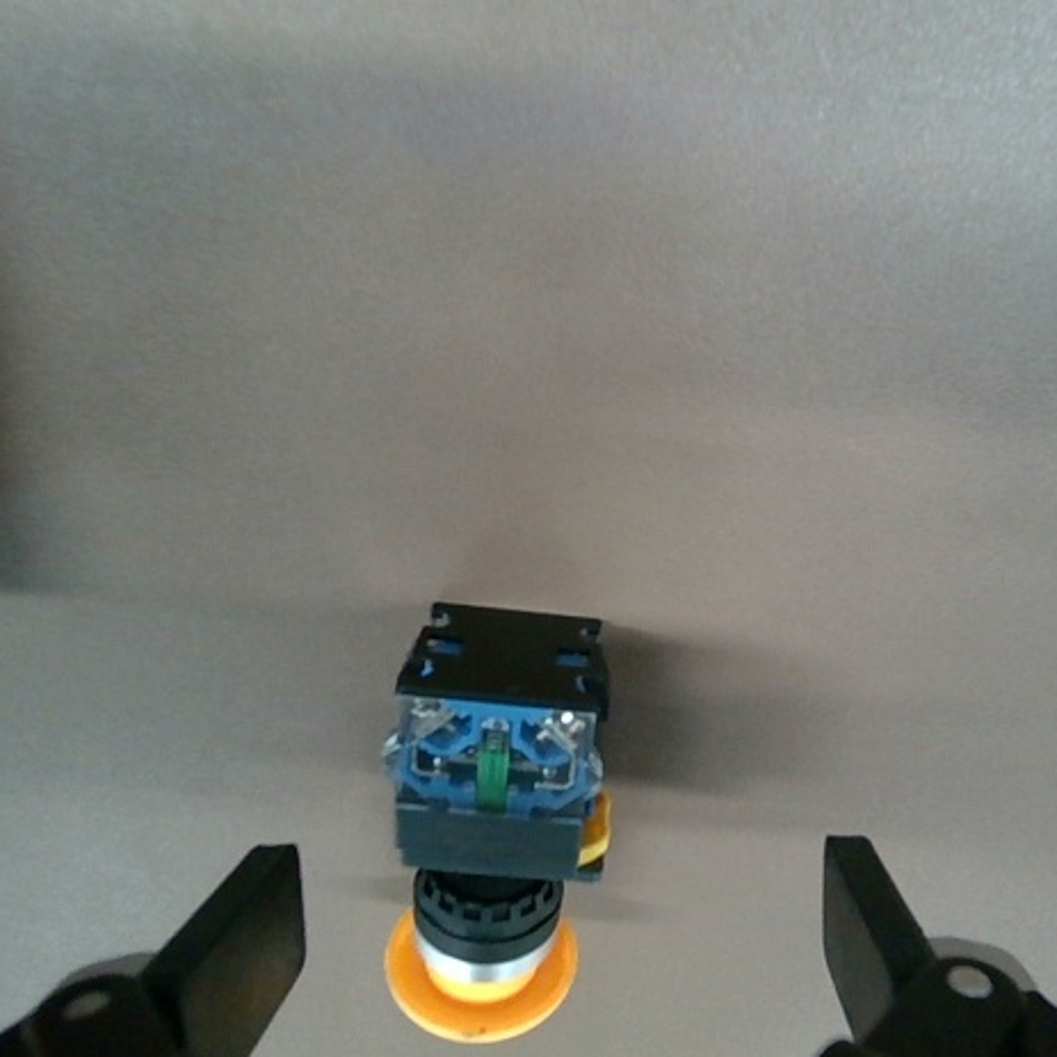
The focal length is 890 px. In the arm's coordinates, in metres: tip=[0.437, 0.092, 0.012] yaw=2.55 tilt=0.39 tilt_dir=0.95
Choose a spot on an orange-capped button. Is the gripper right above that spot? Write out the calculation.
Orange-capped button: at (491, 838)
Spot straight below the gripper: (568, 860)
Gap right in the picture ≈ -0.013 m
Gap up in the picture ≈ 0.012 m
Picture right, in the arm's axes = (cos(yaw), sin(yaw)) = (cos(2.55), sin(2.55)) = (-0.830, 0.558)
Picture up, in the arm's axes = (-sin(yaw), cos(yaw)) = (-0.558, -0.830)
Move = gap right · picture right + gap up · picture up = -0.013 · (-0.830, 0.558) + 0.012 · (-0.558, -0.830) = (0.004, -0.017) m
New position = tip + move = (0.437, 0.092) + (0.004, -0.017) = (0.441, 0.075) m
Distance to move = √(0.004² + (-0.017)²) = 0.017 m
Lined up (within 0.02 m)? 0.017 < 0.02, so yes
